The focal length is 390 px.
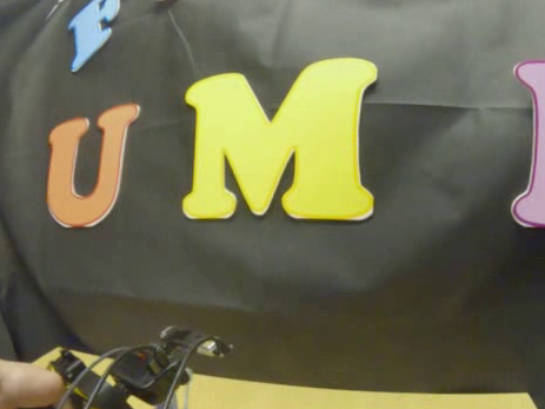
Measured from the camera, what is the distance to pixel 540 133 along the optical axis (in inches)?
18.29

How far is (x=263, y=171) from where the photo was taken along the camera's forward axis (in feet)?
2.11

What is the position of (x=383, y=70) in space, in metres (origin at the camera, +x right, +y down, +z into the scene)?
(0.161, -0.262, 0.577)

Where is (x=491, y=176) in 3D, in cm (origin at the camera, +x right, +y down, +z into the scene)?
(31.7, -6.4, 49.7)

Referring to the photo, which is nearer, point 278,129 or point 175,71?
point 278,129

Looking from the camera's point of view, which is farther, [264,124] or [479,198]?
[264,124]

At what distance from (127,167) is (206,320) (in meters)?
0.38

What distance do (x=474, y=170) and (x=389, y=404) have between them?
0.46m

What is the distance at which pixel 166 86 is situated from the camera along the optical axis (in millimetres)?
733

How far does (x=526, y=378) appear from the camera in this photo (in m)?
0.47

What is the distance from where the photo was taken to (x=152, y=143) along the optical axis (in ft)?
2.40

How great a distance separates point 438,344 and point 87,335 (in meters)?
0.78

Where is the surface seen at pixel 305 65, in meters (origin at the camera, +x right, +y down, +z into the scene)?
(0.039, -0.281, 0.628)

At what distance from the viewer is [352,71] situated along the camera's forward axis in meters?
0.59

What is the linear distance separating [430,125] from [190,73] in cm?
47.3

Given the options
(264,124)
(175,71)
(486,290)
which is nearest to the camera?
(486,290)

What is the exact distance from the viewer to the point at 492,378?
0.50 metres

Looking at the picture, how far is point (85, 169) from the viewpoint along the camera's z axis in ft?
2.61

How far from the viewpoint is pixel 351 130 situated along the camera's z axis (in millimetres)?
589

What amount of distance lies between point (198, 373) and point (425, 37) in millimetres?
816

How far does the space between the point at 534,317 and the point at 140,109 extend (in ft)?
2.86

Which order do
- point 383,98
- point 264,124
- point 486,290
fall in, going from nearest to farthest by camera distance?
point 486,290
point 383,98
point 264,124
